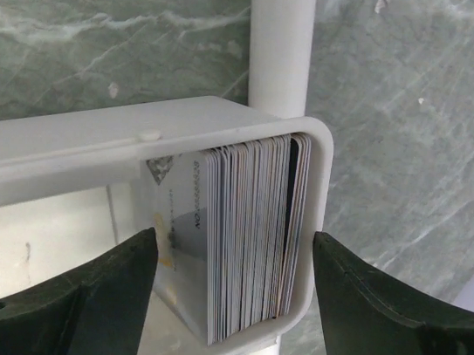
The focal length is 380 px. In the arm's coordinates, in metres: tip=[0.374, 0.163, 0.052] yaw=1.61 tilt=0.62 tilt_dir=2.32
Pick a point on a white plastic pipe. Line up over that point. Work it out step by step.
White plastic pipe: pixel (282, 3)
Spot straight below the gripper: (232, 238)
Gap right in the picture ≈ 0.037 m
Gap up in the picture ≈ 0.083 m
Picture right, in the arm's axes = (cos(yaw), sin(yaw)) = (cos(1.61), sin(1.61)) = (-0.039, 0.999)
Picture up, in the arm's axes = (-sin(yaw), cos(yaw)) = (-0.999, -0.039)
Move = gap right · picture right + gap up · picture up = 0.037 · (-0.039, 0.999) + 0.083 · (-0.999, -0.039) = (-0.084, 0.034) m
Target = tip + move = (0.374, 0.163) + (-0.084, 0.034) = (0.290, 0.197) m
Distance to move = √((-0.084)² + 0.034²) = 0.091 m
Lined up before the move (within 0.02 m)? 0.091 ≥ 0.02, so no
